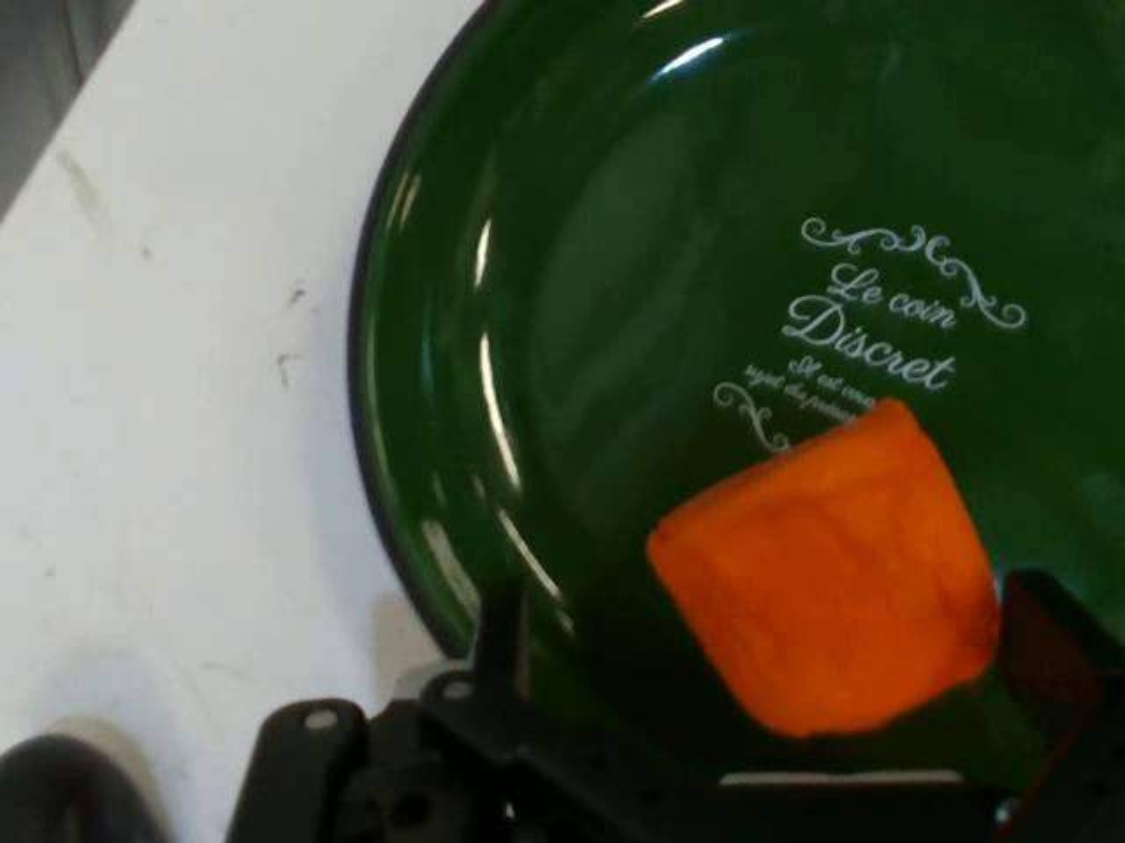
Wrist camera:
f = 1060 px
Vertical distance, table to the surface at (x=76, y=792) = 0.029 m
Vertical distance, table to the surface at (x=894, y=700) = 0.051 m
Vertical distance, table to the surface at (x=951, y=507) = 0.054 m
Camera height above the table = 0.254 m
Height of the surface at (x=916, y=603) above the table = 0.056 m
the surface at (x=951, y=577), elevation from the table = 0.055 m
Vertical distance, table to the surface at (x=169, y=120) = 0.000 m
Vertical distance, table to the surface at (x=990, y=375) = 0.000 m
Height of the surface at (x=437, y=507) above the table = 0.020 m
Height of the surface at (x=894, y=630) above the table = 0.056 m
